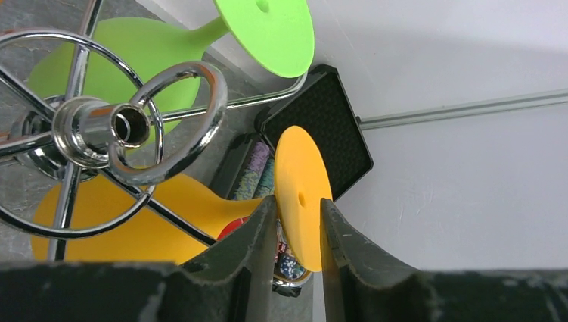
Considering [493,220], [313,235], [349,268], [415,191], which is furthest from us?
[415,191]

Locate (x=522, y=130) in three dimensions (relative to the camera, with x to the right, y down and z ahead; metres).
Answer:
(0.594, -0.075, 0.773)

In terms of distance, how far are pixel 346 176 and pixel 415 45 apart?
35.8 cm

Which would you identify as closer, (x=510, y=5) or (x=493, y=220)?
(x=510, y=5)

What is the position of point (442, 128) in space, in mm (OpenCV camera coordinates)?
(438, -89, 872)

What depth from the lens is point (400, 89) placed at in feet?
2.555

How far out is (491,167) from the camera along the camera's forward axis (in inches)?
31.03

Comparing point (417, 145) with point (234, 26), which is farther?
point (417, 145)

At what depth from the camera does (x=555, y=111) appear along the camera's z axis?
2.452 feet

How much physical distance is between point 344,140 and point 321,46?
23.9cm

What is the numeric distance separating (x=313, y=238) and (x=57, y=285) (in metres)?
0.133

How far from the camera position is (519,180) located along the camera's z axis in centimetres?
75.2

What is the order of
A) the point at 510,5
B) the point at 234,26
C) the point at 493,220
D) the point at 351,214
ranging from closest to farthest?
the point at 234,26
the point at 510,5
the point at 493,220
the point at 351,214

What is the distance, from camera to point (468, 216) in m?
0.790

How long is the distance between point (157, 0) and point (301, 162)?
0.482 metres

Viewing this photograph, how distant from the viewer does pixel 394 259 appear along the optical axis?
77 mm

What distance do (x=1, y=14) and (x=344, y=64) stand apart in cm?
54.2

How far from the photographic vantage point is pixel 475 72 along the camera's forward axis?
27.20 inches

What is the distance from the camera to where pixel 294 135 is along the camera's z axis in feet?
0.558

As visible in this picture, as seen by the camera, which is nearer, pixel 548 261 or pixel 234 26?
pixel 234 26

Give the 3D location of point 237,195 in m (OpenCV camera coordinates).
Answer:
(-0.078, 0.060, 0.568)

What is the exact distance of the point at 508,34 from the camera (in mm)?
567

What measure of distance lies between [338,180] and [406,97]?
27.4cm
